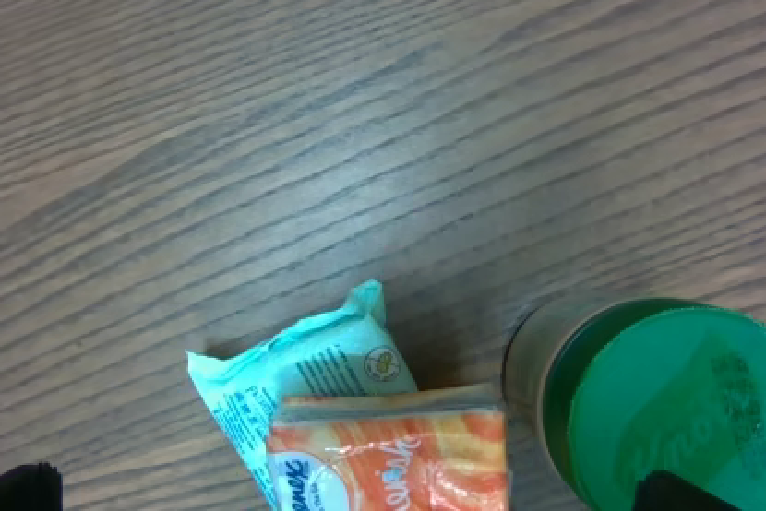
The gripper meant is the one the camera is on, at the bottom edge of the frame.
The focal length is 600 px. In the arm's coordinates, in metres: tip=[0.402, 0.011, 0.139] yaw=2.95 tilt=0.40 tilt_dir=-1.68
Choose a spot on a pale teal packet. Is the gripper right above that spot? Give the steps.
Pale teal packet: at (331, 356)
Going straight down, the gripper lands at: (362, 372)
Gap right in the image ≈ -0.010 m
Gap up in the image ≈ 0.005 m
Image right, in the arm's axes = (cos(yaw), sin(yaw)) = (cos(2.95), sin(2.95)) = (-0.982, 0.190)
Image up, in the arm's axes = (-sin(yaw), cos(yaw)) = (-0.190, -0.982)
Move = gap right × image right + gap up × image up = -0.010 × (-0.982, 0.190) + 0.005 × (-0.190, -0.982) = (0.009, -0.007) m
Target = tip + move = (0.402, 0.011) + (0.009, -0.007) = (0.411, 0.004) m
Length of the move = √(0.009² + (-0.007)²) = 0.011 m
Lined up (within 0.02 m)? 0.011 < 0.02, so yes
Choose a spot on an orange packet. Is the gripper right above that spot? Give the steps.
Orange packet: at (384, 463)
Going straight down, the gripper lands at: (362, 372)
Gap right in the image ≈ 0.008 m
Gap up in the image ≈ -0.025 m
Image right, in the arm's axes = (cos(yaw), sin(yaw)) = (cos(2.95), sin(2.95)) = (-0.982, 0.190)
Image up, in the arm's axes = (-sin(yaw), cos(yaw)) = (-0.190, -0.982)
Move = gap right × image right + gap up × image up = 0.008 × (-0.982, 0.190) + (-0.025) × (-0.190, -0.982) = (-0.003, 0.026) m
Target = tip + move = (0.402, 0.011) + (-0.003, 0.026) = (0.399, 0.037) m
Length of the move = √((-0.003)² + 0.026²) = 0.026 m
Lined up (within 0.02 m)? 0.026 ≥ 0.02, so no
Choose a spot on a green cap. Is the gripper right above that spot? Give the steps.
Green cap: at (696, 401)
Going straight down, the gripper lands at: (362, 372)
Gap right in the image ≈ 0.087 m
Gap up in the image ≈ 0.003 m
Image right, in the arm's axes = (cos(yaw), sin(yaw)) = (cos(2.95), sin(2.95)) = (-0.982, 0.190)
Image up, in the arm's axes = (-sin(yaw), cos(yaw)) = (-0.190, -0.982)
Move = gap right × image right + gap up × image up = 0.087 × (-0.982, 0.190) + 0.003 × (-0.190, -0.982) = (-0.086, 0.014) m
Target = tip + move = (0.402, 0.011) + (-0.086, 0.014) = (0.316, 0.025) m
Length of the move = √((-0.086)² + 0.014²) = 0.087 m
Lined up (within 0.02 m)? 0.087 ≥ 0.02, so no
